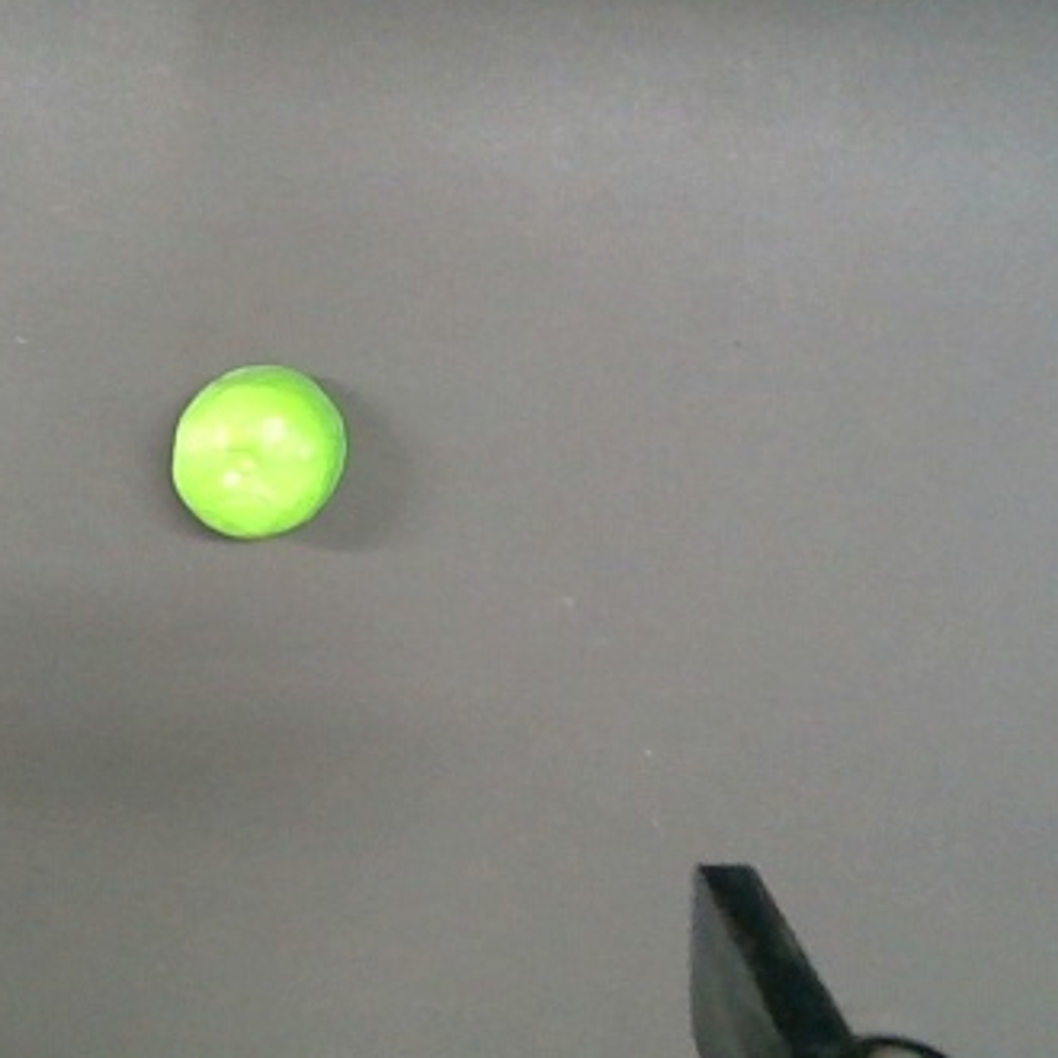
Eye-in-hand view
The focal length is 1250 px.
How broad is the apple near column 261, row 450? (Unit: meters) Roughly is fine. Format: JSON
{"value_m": 0.08}
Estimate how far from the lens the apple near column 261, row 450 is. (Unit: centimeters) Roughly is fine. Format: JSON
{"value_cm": 53}
